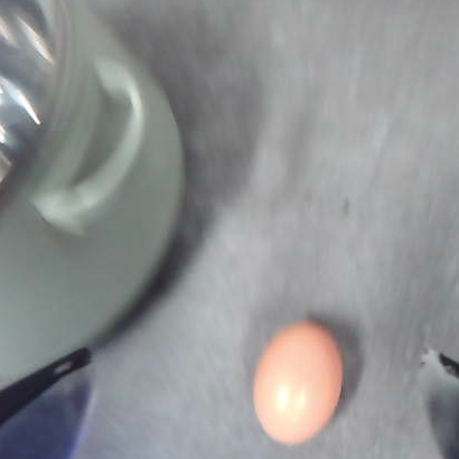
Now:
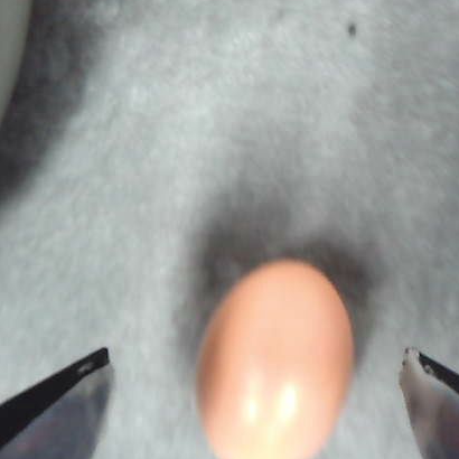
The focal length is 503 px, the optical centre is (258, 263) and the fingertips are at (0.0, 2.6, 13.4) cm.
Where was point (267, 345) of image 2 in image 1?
[292, 367]
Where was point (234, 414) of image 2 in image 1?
[273, 411]
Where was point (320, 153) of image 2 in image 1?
[329, 271]
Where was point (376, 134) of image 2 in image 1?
[360, 260]
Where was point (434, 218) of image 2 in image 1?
[396, 304]
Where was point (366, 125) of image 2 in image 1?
[354, 256]
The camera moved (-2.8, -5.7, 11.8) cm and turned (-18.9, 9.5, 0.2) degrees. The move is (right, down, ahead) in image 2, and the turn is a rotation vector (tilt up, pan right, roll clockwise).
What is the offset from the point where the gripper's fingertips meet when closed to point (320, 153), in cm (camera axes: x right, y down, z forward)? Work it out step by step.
Same point in image 1: (329, 271)
Lens distortion: small
Without the rotation = (329, 271) rotated by (18.9, -9.5, -0.2) degrees = (246, 100)
Disparity in x = 246 - 320 = -74 px
Pixels from centre = 246 - 258 = -12 px
Depth = (focal length * move right - pixels from centre * move ahead) / disparity = (503 * (-2.8) - (-12) * 11.8) / (-74) = (-1408.4 - (-141.6)) / (-74) = -1266.8 / (-74) = 17.1 cm
Right of the camera = (x - centre x) * depth / focal length = (320 - 258) * 17.1 / 503 = 2.1 cm
Down from the camera = (y - centre y) * depth / focal length = (153 - 263) * 17.1 / 503 = -3.7 cm
Offset = (right, down, depth) - fingertips = (2.1, -3.7, 17.1) - (0.0, 2.6, 13.4) = (2.1, -6.3, 3.7) cm
Between the fingers? no
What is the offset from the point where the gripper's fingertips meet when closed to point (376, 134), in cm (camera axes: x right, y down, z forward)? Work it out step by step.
Same point in image 1: (360, 260)
Lens distortion: small
Without the rotation = (360, 260) rotated by (18.9, -9.5, -0.2) degrees = (278, 89)
Disparity in x = 278 - 376 = -98 px
Pixels from centre = 278 - 258 = 20 px
Depth = (focal length * move right - pixels from centre * move ahead) / disparity = (503 * (-2.8) - 20 * 11.8) / (-98) = (-1408.4 - 236) / (-98) = -1644.4 / (-98) = 16.8 cm
Right of the camera = (x - centre x) * depth / focal length = (376 - 258) * 16.8 / 503 = 3.9 cm
Down from the camera = (y - centre y) * depth / focal length = (134 - 263) * 16.8 / 503 = -4.3 cm
Offset = (right, down, depth) - fingertips = (3.9, -4.3, 16.8) - (0.0, 2.6, 13.4) = (3.9, -6.9, 3.4) cm
Between the fingers? no
